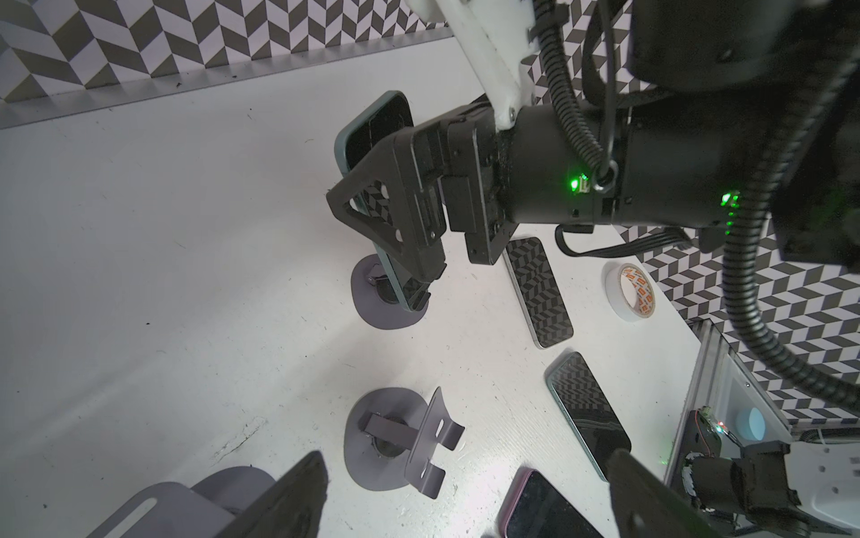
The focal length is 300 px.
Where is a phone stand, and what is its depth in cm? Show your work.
Pixel: (395, 428)
Edges: (345, 430), (456, 445)
Size in the image = √((456 − 345)² + (445 − 430)²) = 112 px
True size ≈ 10.1 cm
Depth = focal length × true size ÷ size in the image = 300 × 10.1 ÷ 112 = 27.1 cm
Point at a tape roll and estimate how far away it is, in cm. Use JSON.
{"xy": [628, 286], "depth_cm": 50.7}
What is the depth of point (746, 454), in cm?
37.6
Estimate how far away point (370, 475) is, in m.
0.267
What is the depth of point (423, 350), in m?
0.327
